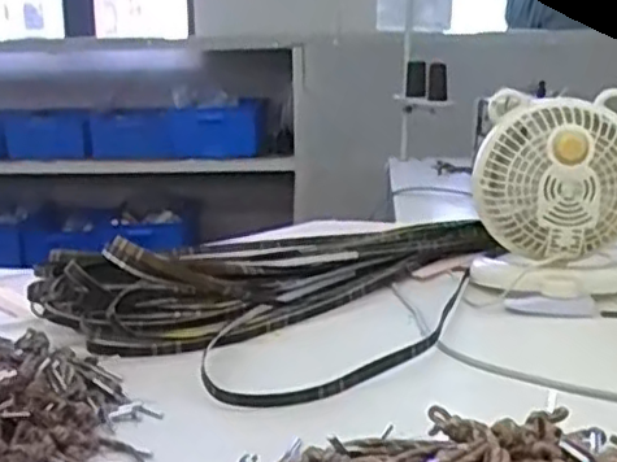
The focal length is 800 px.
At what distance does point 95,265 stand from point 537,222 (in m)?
0.560

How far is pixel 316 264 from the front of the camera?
1.195 meters

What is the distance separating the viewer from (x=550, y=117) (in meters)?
1.043

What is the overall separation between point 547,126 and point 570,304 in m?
0.235

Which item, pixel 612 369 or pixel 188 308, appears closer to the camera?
pixel 612 369

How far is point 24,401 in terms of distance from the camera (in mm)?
696

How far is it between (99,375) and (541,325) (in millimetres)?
549

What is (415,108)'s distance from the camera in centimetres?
216.4

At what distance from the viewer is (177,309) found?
39.65 inches

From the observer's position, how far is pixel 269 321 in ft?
3.266

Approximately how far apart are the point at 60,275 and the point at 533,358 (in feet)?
1.871

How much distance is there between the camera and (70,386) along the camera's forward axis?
75.4cm

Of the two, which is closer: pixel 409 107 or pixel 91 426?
pixel 91 426

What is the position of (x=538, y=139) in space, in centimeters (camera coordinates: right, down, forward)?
(29.3, -11.7, 102.7)

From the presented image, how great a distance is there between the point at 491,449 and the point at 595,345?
1.832 feet

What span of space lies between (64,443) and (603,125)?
2.445 feet

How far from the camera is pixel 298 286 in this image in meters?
1.113

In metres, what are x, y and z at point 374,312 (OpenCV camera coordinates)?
(0.085, 0.105, 1.033)

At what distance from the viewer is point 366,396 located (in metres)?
0.821

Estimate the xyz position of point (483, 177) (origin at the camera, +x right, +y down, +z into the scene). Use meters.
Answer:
(0.243, -0.075, 1.116)

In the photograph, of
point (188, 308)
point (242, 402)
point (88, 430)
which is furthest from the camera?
point (188, 308)

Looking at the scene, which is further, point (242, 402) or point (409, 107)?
point (409, 107)

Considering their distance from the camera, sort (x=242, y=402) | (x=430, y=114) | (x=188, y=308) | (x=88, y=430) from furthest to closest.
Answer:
(x=430, y=114) → (x=188, y=308) → (x=242, y=402) → (x=88, y=430)
